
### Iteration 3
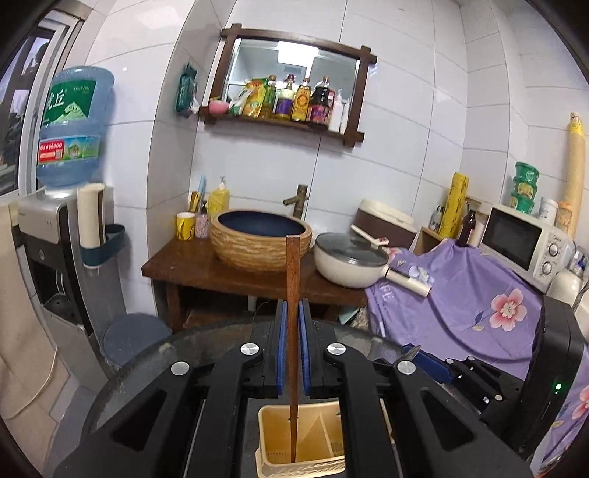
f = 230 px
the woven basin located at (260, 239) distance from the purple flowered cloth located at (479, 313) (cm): 86.2

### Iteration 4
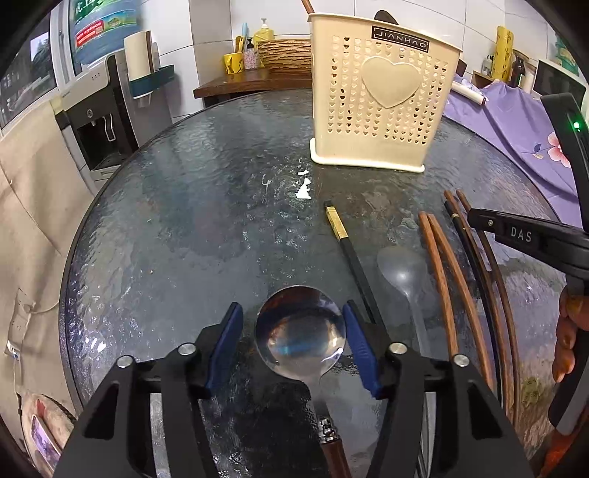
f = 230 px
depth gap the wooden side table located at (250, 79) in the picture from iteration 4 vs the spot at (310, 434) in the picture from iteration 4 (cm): 52.4
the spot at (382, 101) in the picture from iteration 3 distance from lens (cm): 91.2

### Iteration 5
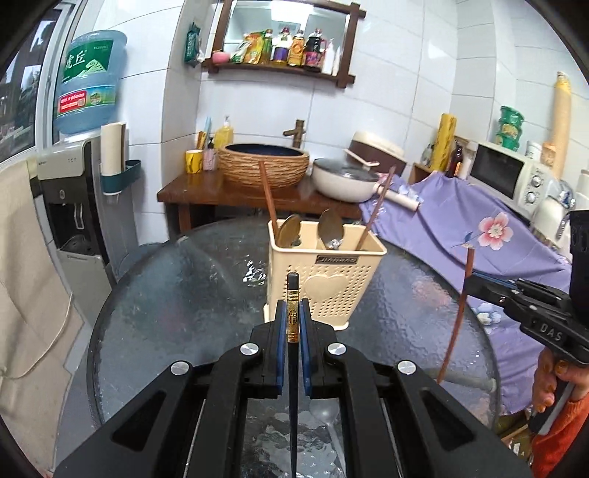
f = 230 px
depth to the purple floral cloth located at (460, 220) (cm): 78.2
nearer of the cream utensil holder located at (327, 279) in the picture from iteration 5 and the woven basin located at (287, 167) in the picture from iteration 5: cream utensil holder
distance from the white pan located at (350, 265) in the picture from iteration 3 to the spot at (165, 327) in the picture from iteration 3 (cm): 73.1
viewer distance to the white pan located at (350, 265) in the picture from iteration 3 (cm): 71.5
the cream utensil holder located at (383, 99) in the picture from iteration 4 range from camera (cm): 16.0
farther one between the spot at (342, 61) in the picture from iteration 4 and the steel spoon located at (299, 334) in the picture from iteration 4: spot at (342, 61) in the picture from iteration 4
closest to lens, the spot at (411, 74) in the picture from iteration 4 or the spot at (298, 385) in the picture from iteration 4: spot at (298, 385) in the picture from iteration 4
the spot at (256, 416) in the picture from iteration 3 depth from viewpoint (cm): 30.0
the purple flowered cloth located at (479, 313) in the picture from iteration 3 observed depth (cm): 62.3
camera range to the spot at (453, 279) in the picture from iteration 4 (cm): 13.5
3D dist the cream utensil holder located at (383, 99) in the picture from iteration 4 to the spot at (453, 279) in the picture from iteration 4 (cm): 16.4
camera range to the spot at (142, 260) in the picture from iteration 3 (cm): 70.3
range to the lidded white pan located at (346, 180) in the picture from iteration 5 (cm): 78.5
